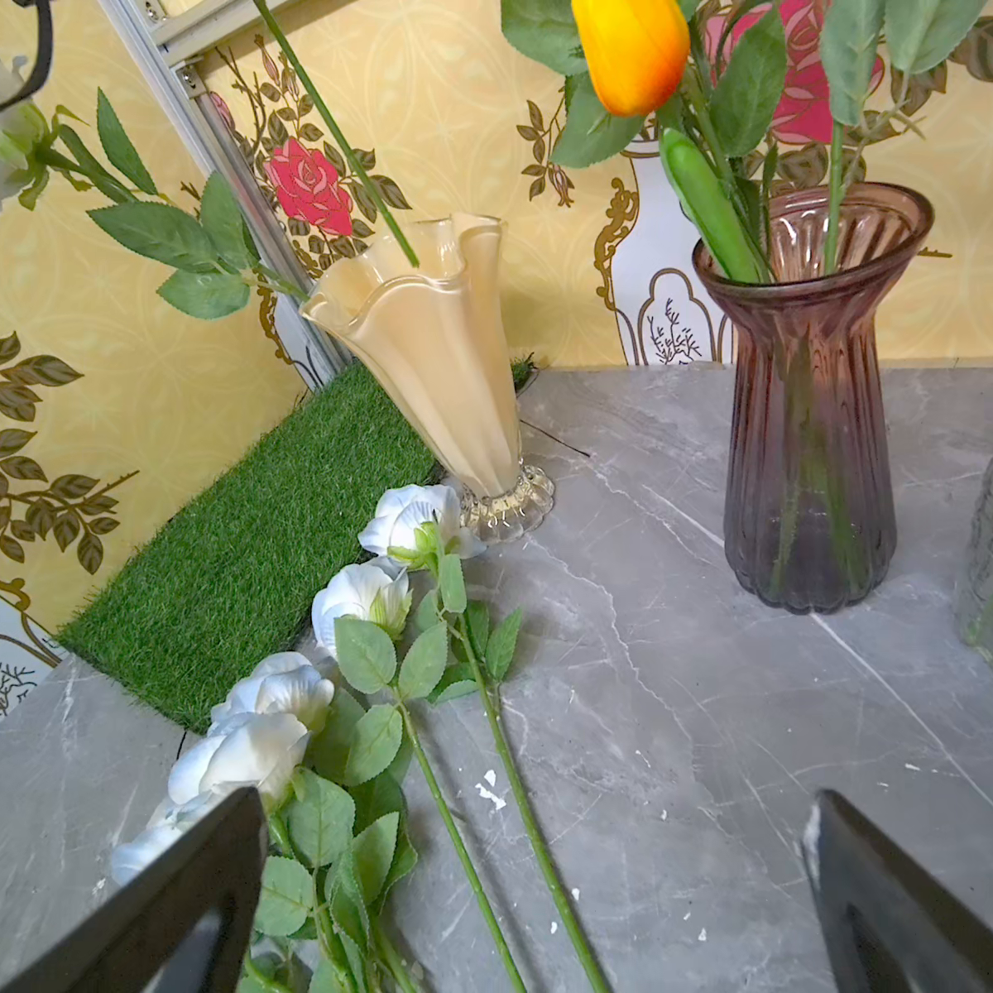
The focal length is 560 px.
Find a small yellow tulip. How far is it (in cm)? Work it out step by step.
Position in the image: (626, 46)
Opposite edges: (586, 58), (688, 58)
Size in the image = 688 - 586 = 102 px
True size ≈ 3.4 cm
Depth = focal length × true size / size in the image = 560 × 3.4 / 102 = 18.7 cm
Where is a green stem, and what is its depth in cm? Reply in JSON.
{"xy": [410, 729], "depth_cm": 36.9}
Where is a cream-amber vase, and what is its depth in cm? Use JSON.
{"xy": [416, 322], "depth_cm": 34.5}
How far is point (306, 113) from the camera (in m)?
0.64
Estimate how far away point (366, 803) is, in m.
0.36
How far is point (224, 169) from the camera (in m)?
0.70
